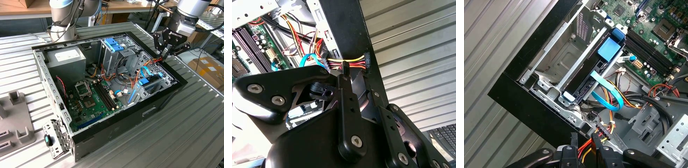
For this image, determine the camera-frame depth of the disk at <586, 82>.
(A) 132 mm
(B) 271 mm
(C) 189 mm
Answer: (C)
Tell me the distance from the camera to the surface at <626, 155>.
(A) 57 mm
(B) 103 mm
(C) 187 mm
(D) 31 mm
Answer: (B)
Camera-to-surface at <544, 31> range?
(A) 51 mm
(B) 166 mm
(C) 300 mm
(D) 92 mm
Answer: (B)
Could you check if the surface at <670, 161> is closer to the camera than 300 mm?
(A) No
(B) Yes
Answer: (B)
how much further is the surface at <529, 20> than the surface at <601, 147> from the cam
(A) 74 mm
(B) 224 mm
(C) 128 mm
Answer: (B)
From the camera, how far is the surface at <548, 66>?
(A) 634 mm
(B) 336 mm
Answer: (B)
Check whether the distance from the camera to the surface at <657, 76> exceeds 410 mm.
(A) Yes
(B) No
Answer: (B)
